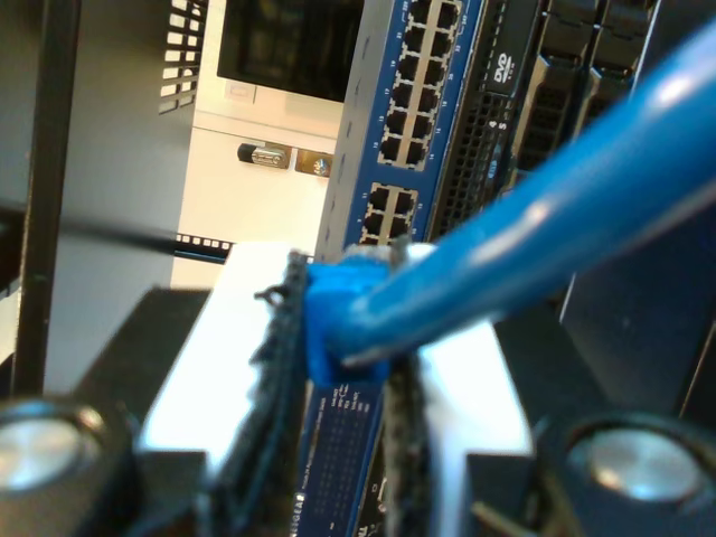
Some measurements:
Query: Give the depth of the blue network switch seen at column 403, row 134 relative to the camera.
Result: approx. 361mm
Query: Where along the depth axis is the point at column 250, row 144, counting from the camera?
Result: approx. 3026mm
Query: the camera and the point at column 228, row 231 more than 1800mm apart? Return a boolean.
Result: true
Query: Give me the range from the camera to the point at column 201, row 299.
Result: approx. 89mm
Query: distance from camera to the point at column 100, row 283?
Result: approx. 471mm
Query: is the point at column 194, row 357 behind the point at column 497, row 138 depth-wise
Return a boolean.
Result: false
